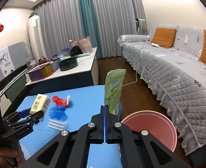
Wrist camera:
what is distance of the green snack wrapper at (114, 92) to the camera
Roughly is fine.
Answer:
I'd estimate 14 centimetres.
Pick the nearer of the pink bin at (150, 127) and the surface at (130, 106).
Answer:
The pink bin at (150, 127), it seems.
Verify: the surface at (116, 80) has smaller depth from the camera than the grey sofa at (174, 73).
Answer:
Yes.
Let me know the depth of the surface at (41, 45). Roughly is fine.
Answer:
About 160 centimetres from the camera.
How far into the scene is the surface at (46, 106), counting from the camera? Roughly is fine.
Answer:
That's 19 centimetres.
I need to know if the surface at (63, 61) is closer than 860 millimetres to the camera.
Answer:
Yes.
